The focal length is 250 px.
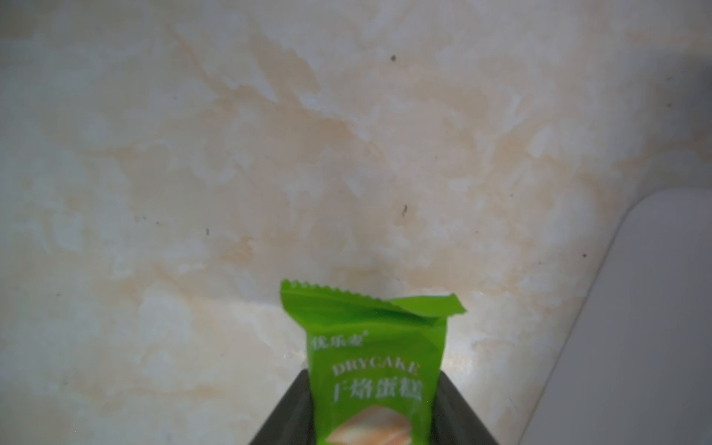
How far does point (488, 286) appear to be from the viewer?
0.379ft

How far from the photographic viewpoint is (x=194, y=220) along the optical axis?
0.11 metres

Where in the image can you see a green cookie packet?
[376, 347]

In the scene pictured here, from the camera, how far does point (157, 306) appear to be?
0.374ft

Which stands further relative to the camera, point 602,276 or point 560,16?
point 602,276

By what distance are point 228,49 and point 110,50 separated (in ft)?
0.14

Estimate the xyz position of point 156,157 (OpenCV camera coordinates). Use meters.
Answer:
(-0.084, -0.028, 0.101)

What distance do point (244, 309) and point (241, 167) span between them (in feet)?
0.20

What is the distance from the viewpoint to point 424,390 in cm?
7.8

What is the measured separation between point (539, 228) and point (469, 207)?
0.108 ft

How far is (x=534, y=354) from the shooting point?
123mm

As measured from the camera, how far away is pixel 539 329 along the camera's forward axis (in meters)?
0.12

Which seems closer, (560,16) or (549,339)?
(560,16)

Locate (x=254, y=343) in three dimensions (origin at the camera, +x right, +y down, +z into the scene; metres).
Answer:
(-0.051, 0.051, 0.119)

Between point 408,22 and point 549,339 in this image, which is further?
point 549,339

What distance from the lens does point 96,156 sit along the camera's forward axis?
101 millimetres

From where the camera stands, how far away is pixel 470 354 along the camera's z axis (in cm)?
12.3

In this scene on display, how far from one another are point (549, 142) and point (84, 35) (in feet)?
0.60
